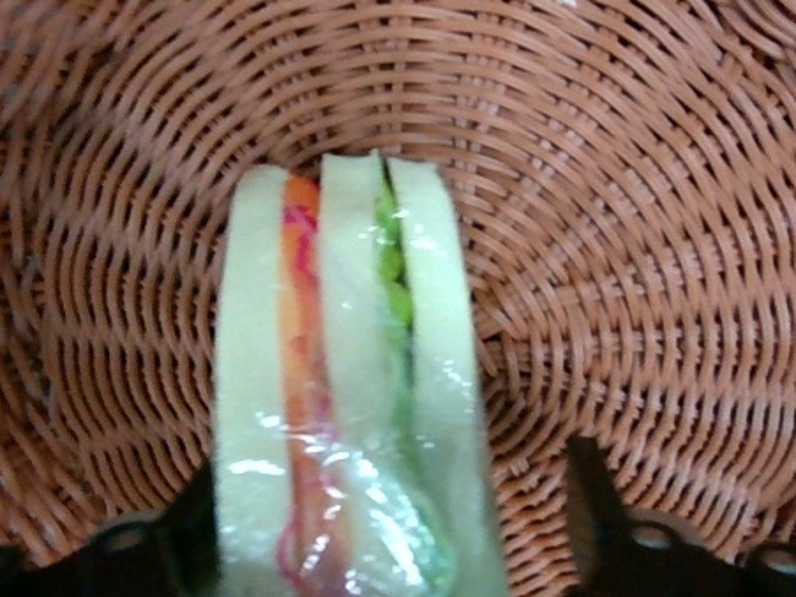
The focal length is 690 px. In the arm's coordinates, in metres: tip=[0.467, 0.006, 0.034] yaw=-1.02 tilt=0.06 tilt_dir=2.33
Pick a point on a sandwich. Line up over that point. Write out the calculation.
Sandwich: pixel (353, 410)
Going straight down, the gripper lands at: (416, 461)
Gap right in the image ≈ -0.007 m
Gap up in the image ≈ 0.028 m
Image right, in the arm's axes = (cos(yaw), sin(yaw)) = (cos(-1.02), sin(-1.02)) = (0.523, -0.852)
Image up, in the arm's axes = (-sin(yaw), cos(yaw)) = (0.852, 0.523)
Move = gap right · image right + gap up · image up = -0.007 · (0.523, -0.852) + 0.028 · (0.852, 0.523) = (0.020, 0.021) m
Goal = tip + move = (0.467, 0.006) + (0.020, 0.021) = (0.487, 0.027) m
Length of the move = √(0.020² + 0.021²) = 0.029 m
Lined up before the move (within 0.02 m)? 0.029 ≥ 0.02, so no
